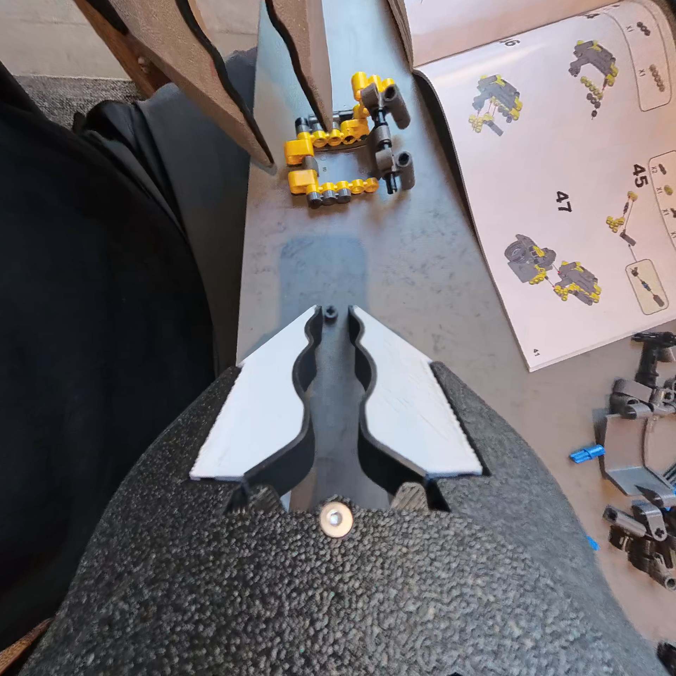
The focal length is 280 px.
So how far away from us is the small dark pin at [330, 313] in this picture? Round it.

6 inches from the camera.

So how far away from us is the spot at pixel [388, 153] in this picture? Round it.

5 inches from the camera.

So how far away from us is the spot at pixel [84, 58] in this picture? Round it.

34 inches from the camera.

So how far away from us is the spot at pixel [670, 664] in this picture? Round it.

6 inches from the camera.

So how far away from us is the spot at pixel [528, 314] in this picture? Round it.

6 inches from the camera.

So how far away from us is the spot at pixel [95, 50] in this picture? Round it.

34 inches from the camera.

